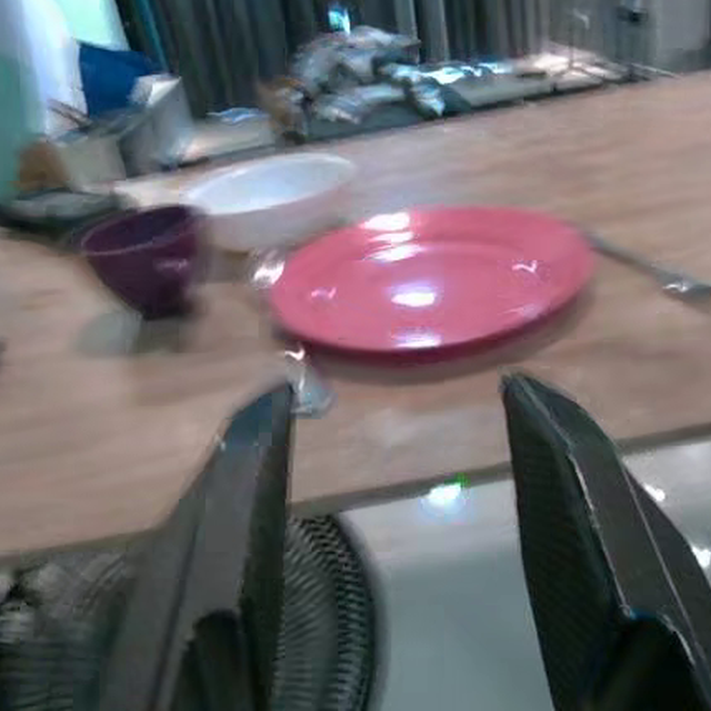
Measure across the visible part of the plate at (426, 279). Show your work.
Real size ≈ 21.0 cm
Endpoints: (270, 296), (593, 262)
Size in the image = √((593 − 270)² + (296 − 262)²) = 325 px
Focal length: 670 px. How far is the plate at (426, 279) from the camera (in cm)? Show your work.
Depth = focal length × real size ÷ size in the image = 670 × 21.0 ÷ 325 = 43.3 cm
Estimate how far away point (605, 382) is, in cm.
33.8
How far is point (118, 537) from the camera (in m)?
0.30
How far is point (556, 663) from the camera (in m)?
0.08
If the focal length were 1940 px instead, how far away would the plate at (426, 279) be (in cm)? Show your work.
Depth = focal length × real size ÷ size in the image = 1940 × 21.0 ÷ 325 = 125.4 cm
